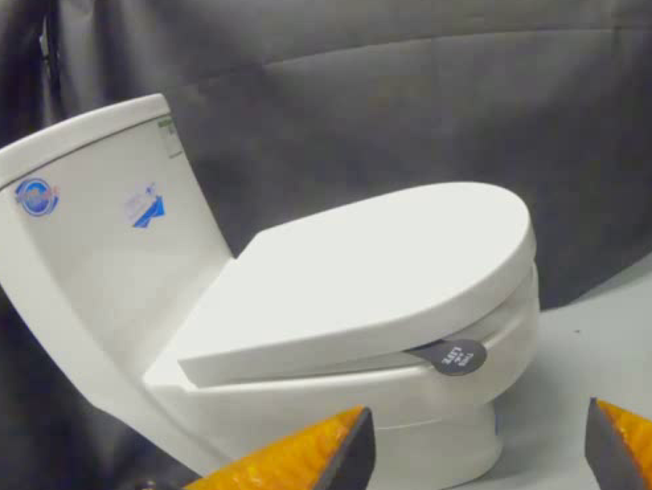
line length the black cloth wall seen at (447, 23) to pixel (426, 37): 0.049 m
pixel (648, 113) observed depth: 0.645 m
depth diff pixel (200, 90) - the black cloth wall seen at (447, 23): 0.173 m
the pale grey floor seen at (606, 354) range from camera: 0.733 m
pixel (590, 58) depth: 0.615 m
